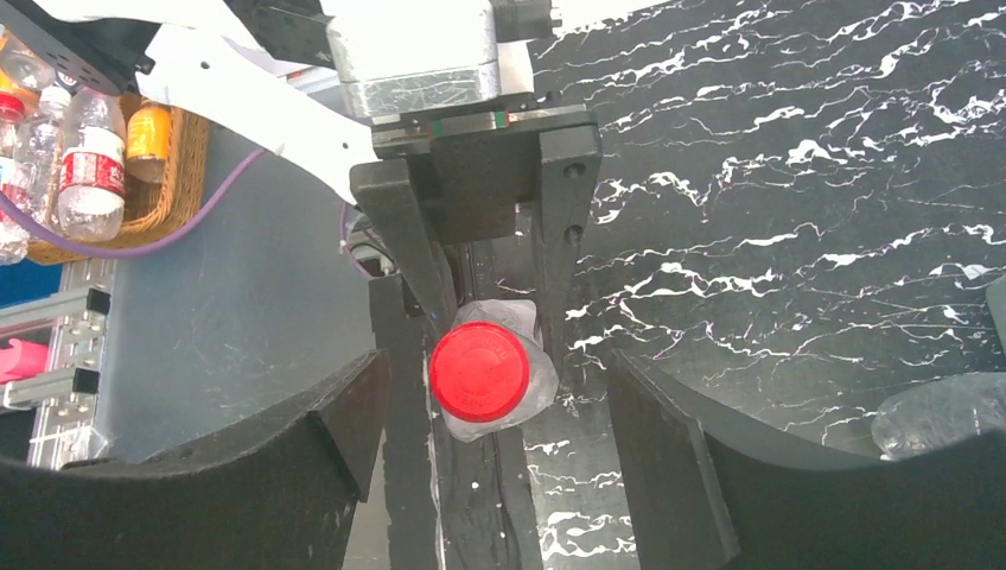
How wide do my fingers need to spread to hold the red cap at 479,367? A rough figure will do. Approx. 0.03m.
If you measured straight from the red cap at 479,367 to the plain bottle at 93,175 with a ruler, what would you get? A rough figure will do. Approx. 0.68m.
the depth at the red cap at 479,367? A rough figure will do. Approx. 0.16m.
